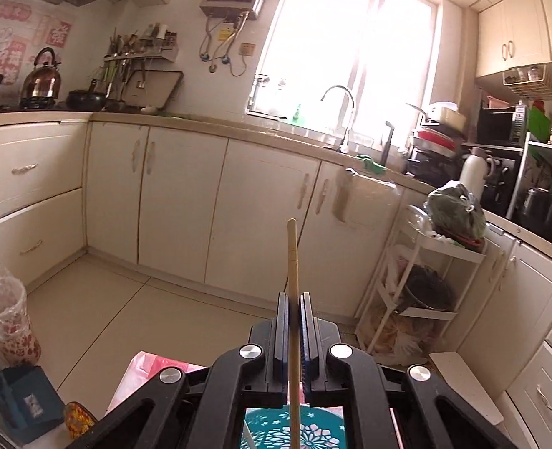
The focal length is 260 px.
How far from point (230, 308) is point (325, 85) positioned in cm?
137.8

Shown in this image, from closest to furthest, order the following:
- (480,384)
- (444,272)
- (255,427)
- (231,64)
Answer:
(255,427) → (480,384) → (444,272) → (231,64)

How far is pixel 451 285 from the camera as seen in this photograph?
0.959 metres

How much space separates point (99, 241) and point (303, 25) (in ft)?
5.804

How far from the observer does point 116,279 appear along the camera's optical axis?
1.089 meters

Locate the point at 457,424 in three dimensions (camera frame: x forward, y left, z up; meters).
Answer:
(0.042, -0.051, -0.057)

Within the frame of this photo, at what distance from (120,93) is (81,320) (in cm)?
130.7

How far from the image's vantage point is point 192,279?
1157 millimetres

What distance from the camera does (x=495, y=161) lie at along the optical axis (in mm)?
914

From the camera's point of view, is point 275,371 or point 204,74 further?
point 204,74

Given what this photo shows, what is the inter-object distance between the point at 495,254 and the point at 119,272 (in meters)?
1.725

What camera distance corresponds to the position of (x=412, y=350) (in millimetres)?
853

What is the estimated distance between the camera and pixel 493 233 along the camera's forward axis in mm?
765

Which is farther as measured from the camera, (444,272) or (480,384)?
(444,272)

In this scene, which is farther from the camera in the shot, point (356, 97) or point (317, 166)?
point (356, 97)

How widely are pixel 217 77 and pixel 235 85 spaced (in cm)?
12.8

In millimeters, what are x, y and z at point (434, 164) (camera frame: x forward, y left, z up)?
(1223, -882, 349)

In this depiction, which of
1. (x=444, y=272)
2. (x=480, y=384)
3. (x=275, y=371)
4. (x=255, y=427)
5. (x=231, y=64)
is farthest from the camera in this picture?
(x=231, y=64)

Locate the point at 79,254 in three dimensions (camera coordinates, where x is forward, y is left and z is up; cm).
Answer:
(109.7, 107.8, -14.6)

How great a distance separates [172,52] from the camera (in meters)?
1.267

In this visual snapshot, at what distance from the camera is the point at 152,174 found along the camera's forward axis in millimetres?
1010

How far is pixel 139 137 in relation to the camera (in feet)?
3.158

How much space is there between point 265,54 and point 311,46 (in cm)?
29.4
